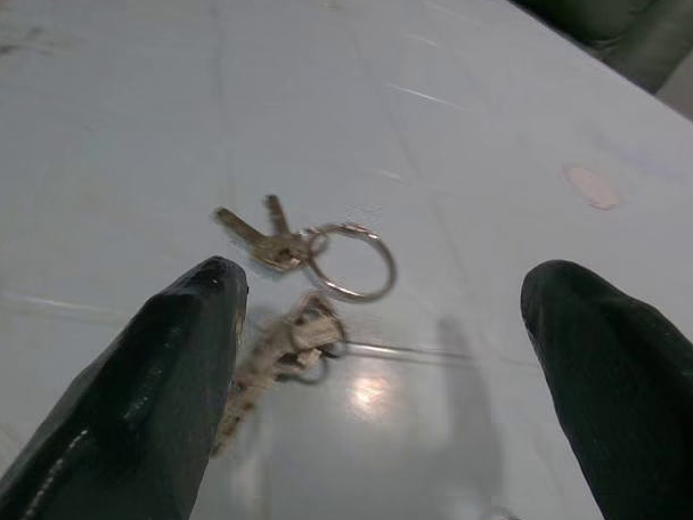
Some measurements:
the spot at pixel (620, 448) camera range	71 mm
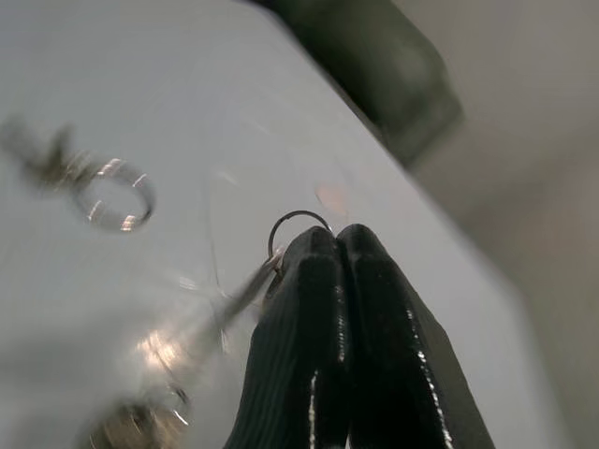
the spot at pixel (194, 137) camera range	299 mm
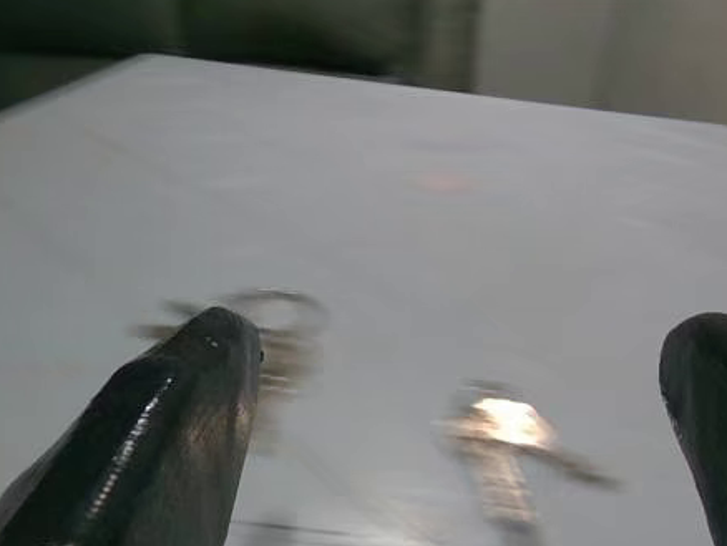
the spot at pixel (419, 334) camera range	316 mm
